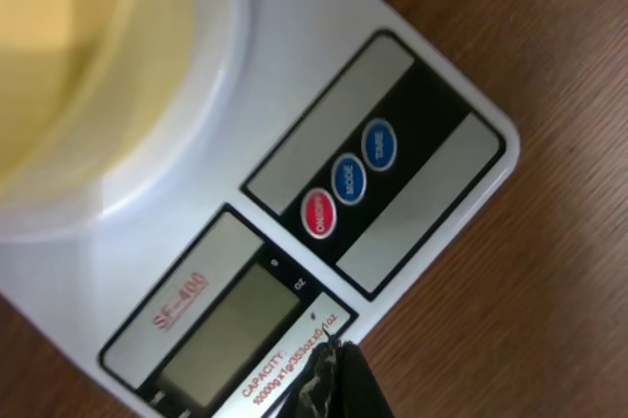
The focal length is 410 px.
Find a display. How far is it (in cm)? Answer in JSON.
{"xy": [225, 340], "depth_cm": 13.3}
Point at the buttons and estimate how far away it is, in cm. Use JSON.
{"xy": [345, 183], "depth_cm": 12.9}
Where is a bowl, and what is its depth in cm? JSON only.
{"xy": [29, 81], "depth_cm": 11.3}
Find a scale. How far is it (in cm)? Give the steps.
Position in the image: (447, 158)
Opposite edges: (75, 364), (412, 28)
Size in pixels = √((412 - 75)² + (364 - 28)²) = 476 px
Physical size ≈ 15.3 cm
Distance = focal length × physical size / size in pixels = 410 × 15.3 / 476 = 13.2 cm
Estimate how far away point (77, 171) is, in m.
0.11
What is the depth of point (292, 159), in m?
0.13
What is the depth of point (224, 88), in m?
0.12
